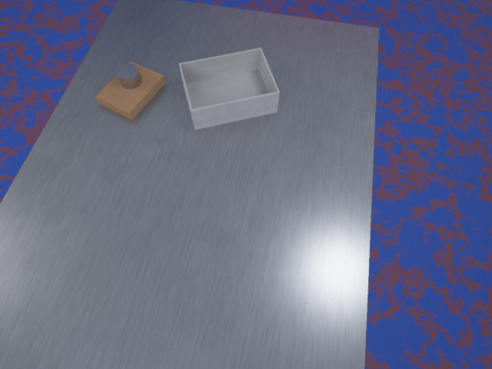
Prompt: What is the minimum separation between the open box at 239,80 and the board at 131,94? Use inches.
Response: about 1.3 inches

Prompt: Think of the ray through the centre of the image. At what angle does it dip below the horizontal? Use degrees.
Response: about 62°

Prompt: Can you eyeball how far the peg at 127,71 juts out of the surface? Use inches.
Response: about 0.9 inches

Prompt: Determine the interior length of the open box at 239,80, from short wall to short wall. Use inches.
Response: about 5.5 inches

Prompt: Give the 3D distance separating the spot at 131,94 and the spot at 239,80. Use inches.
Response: about 7.4 inches

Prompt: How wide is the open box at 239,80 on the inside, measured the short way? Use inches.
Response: about 3.9 inches

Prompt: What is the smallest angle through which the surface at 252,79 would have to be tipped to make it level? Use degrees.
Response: about 0°

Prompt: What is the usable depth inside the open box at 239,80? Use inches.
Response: about 1.8 inches

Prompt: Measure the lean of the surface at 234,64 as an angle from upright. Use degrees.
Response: about 0°

